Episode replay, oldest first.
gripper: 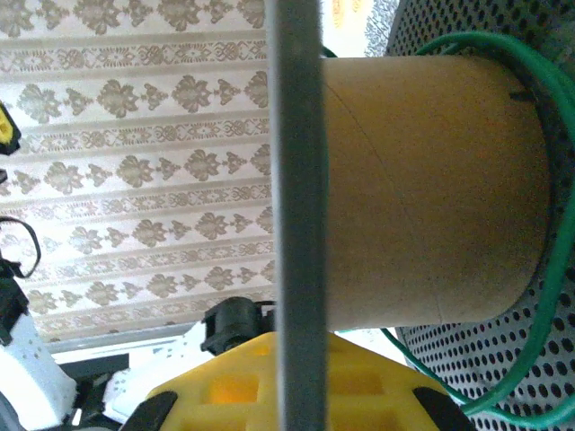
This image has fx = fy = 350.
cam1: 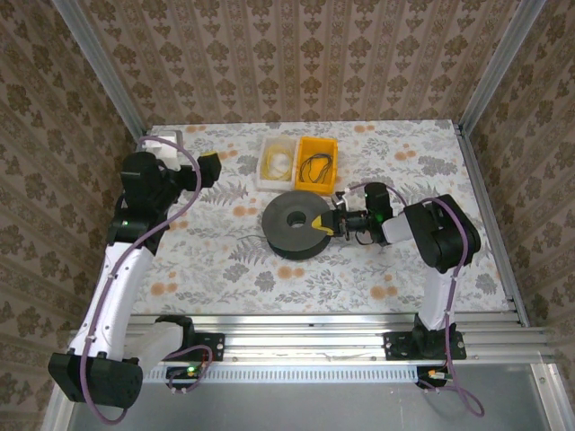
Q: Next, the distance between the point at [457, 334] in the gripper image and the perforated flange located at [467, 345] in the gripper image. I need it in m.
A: Approx. 0.007 m.
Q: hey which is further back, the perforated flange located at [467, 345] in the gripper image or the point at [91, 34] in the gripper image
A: The point at [91, 34] in the gripper image.
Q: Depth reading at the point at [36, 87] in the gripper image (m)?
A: Approx. 0.613 m.
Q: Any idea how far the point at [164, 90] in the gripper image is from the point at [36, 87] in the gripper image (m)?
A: Approx. 0.218 m.
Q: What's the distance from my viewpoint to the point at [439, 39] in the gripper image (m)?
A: Approx. 0.135 m.
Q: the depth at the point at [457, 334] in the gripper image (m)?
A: Approx. 0.154 m.
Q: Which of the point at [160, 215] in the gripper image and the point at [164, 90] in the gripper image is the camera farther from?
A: The point at [160, 215] in the gripper image.
